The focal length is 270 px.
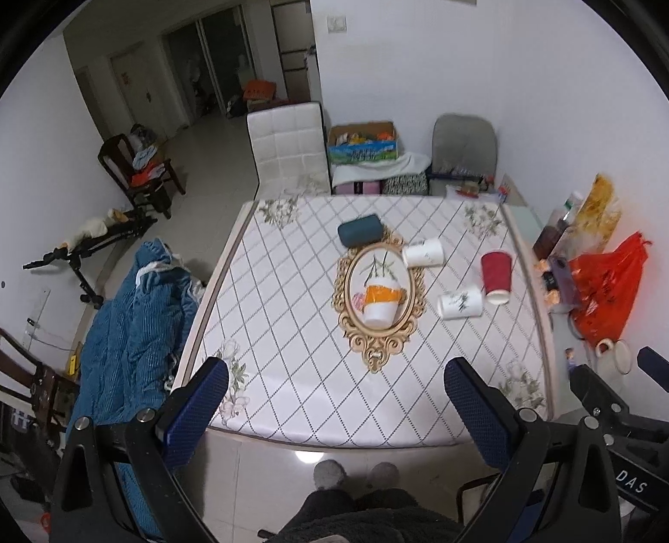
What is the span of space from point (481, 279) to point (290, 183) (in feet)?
3.76

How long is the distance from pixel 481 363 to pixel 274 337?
46.9 centimetres

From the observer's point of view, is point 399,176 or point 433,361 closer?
point 433,361

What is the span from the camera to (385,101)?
1.20 meters

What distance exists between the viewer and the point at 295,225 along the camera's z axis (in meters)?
0.78

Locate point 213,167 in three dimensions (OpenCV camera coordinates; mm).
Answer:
(-1360, -1184, 2589)

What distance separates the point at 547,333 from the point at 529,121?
3.252 feet

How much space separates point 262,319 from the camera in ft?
1.98

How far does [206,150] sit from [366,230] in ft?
10.56

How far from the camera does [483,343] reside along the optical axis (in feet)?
1.70

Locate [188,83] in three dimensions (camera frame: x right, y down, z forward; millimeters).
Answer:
(-2689, -3505, 3400)

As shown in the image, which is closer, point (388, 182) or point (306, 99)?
point (388, 182)

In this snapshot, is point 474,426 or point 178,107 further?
point 178,107

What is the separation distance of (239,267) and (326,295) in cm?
26.5

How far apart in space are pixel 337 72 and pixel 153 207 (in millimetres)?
2088

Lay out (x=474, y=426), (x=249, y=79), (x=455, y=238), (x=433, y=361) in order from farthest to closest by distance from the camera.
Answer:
(x=249, y=79), (x=455, y=238), (x=433, y=361), (x=474, y=426)

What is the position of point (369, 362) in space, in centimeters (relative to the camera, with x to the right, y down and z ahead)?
(7.3, 18.9, 52.3)

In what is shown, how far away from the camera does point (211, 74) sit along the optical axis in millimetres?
3085

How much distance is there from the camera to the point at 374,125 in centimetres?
130.4

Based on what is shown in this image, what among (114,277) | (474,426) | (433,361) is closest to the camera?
(474,426)

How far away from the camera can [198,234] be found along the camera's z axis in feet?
6.31

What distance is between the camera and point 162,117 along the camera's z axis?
3321mm

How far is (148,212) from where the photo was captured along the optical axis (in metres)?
2.21
